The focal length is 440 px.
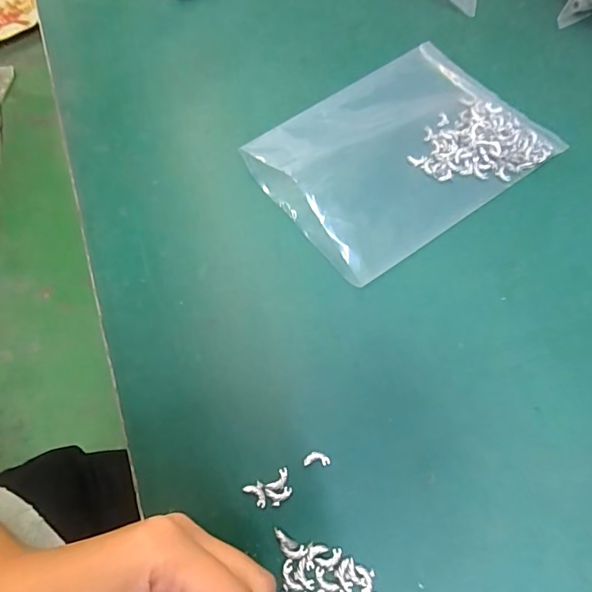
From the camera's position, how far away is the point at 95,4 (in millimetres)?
417

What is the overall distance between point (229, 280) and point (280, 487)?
0.133 meters

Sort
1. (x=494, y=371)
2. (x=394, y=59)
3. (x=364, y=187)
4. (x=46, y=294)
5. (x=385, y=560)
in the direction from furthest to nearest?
(x=46, y=294) > (x=394, y=59) > (x=364, y=187) > (x=494, y=371) > (x=385, y=560)

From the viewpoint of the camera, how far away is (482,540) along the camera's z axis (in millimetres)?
235

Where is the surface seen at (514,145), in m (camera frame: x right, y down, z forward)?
(0.159, -0.110, 0.320)

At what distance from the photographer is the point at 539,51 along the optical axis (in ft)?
1.194

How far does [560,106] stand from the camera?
34.2cm

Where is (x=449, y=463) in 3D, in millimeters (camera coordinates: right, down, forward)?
(86, 95, 249)

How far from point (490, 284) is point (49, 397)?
1.045 meters

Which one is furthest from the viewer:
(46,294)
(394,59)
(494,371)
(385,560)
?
(46,294)

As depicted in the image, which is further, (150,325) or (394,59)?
(394,59)

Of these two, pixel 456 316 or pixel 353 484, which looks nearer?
pixel 353 484

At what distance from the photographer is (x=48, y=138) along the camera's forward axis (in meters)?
1.264

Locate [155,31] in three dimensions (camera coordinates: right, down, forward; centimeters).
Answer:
(-12.5, -23.5, 38.9)

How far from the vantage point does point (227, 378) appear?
0.892 feet

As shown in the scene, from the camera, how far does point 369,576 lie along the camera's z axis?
0.746 feet

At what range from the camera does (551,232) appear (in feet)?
0.985

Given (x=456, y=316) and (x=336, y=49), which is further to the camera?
(x=336, y=49)

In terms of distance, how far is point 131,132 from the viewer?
1.138 feet

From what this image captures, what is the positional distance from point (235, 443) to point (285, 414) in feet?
0.108

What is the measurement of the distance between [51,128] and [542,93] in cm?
137.9

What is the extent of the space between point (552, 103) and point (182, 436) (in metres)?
0.364

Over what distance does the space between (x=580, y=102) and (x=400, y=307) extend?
0.229 meters
